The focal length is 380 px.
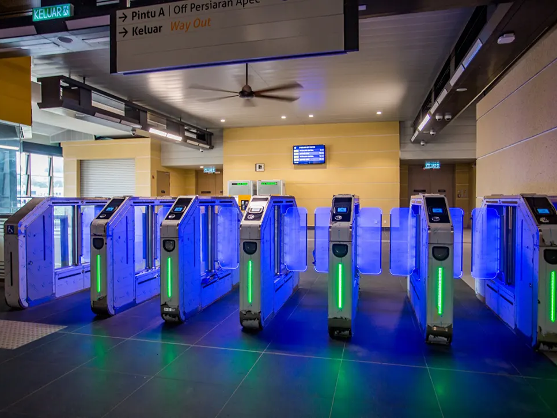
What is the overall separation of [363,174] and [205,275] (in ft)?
24.8

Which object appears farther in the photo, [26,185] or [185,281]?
[26,185]

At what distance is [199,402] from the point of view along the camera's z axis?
2.46 meters

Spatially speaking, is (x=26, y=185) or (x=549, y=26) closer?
(x=549, y=26)

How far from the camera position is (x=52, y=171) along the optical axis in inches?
573

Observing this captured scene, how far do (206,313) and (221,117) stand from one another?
744 centimetres

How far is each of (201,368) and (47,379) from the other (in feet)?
3.61

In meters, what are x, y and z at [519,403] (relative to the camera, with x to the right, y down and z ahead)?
(1.54, 1.24, 2.47)

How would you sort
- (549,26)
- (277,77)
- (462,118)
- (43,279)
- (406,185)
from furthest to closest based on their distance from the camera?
(406,185)
(462,118)
(277,77)
(43,279)
(549,26)

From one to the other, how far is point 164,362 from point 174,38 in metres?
2.63

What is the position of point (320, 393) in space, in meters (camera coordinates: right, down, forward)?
(0.28, 1.25, 2.59)

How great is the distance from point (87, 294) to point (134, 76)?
402 cm

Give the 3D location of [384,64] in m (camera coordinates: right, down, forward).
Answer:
(1.79, -2.43, 6.48)

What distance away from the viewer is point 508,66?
4749 mm

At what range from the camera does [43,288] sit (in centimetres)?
487

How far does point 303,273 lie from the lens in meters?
6.92

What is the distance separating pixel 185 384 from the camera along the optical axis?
107 inches

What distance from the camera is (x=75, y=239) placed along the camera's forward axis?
5663 mm

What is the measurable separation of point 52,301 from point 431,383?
4606 mm

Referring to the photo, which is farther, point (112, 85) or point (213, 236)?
point (112, 85)

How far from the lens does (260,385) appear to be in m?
2.69

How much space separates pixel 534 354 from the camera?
3.26 m

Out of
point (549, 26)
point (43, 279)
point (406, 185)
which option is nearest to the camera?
point (549, 26)
